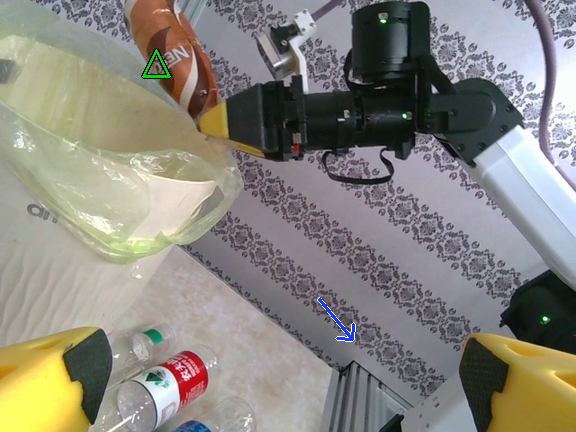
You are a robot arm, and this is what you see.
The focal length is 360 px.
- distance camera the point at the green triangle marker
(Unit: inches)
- I'd say 13.0 in.
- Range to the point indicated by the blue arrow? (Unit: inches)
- Close to 30.8 in.
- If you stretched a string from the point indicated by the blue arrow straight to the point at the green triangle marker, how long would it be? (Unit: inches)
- The distance is about 26.4 in.
